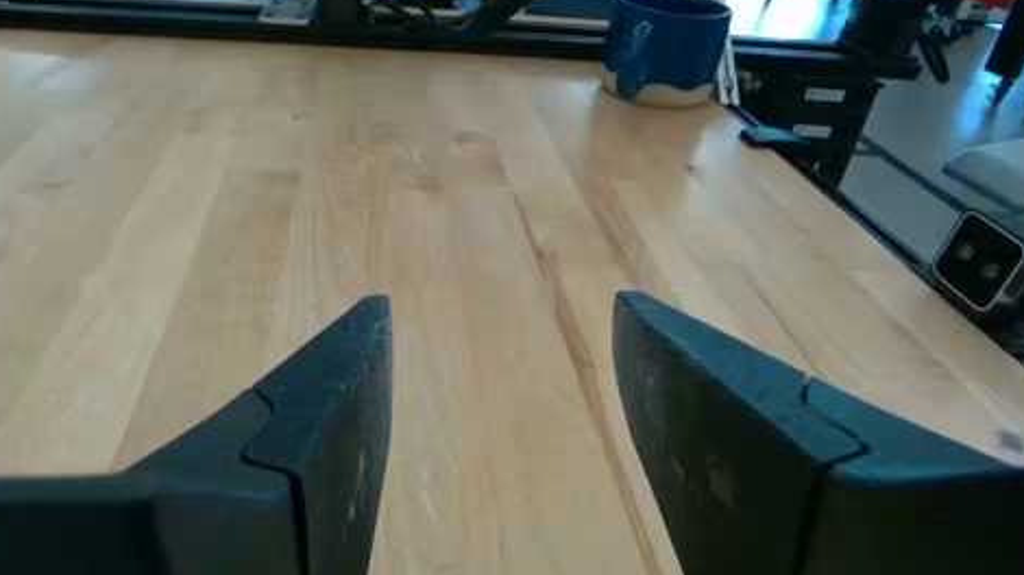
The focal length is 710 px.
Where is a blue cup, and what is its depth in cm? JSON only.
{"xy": [667, 40], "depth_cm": 60.0}
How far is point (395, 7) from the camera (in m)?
0.74
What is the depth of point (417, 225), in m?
0.42
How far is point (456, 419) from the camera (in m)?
0.28
